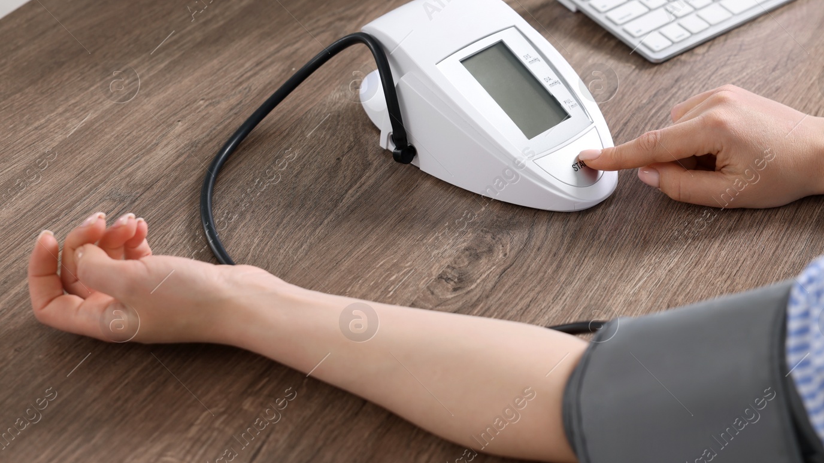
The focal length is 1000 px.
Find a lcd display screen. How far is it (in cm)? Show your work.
Location: (515, 90)
Opposite edges: (476, 52), (553, 126)
Apparent size = √((553 - 476)² + (126 - 52)²) = 107 px
True size ≈ 6.5 cm
Depth = focal length × true size / apparent size = 1000 × 6.5 / 107 = 60.7 cm
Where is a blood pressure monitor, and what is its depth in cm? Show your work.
Location: (464, 106)
Opposite edges: (280, 86), (605, 123)
Apparent size = √((605 - 280)² + (123 - 86)²) = 327 px
True size ≈ 19.9 cm
Depth = focal length × true size / apparent size = 1000 × 19.9 / 327 = 60.9 cm
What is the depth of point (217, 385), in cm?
52.2
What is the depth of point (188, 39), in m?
0.693
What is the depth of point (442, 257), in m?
0.579
